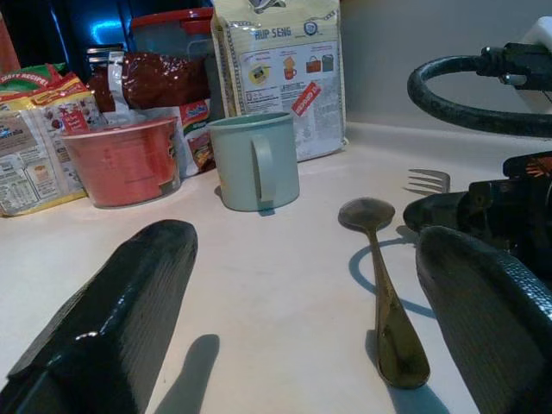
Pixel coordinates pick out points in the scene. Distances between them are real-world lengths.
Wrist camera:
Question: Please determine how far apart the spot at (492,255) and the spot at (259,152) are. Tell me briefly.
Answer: approx 21.5 cm

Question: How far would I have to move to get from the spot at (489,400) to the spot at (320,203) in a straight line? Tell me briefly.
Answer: roughly 25.6 cm

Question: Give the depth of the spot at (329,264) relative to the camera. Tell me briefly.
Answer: Looks like 21.9 cm.

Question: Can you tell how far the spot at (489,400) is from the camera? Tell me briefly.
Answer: Depth: 7.1 cm.

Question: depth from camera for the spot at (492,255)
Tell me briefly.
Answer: 7.4 cm from the camera.

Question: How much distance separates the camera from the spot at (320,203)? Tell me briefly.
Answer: That's 32.3 cm.

